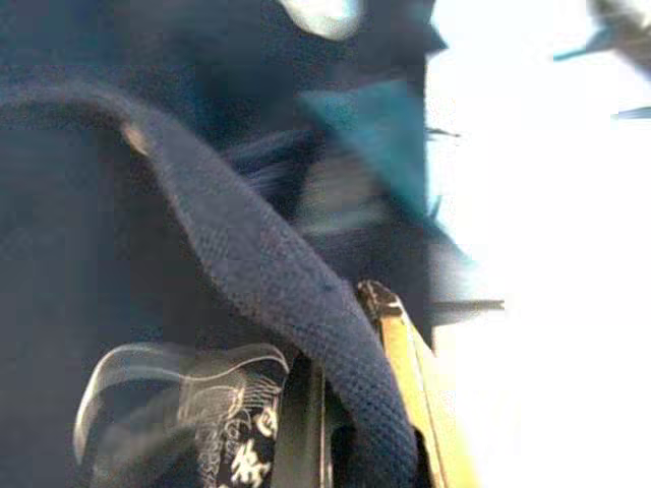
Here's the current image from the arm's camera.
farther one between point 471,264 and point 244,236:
point 471,264
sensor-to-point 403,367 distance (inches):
2.4
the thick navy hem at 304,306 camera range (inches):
2.3
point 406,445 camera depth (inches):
2.2
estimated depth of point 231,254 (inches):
2.3
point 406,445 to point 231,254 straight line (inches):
1.4
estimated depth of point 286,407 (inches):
2.3
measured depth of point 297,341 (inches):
2.4
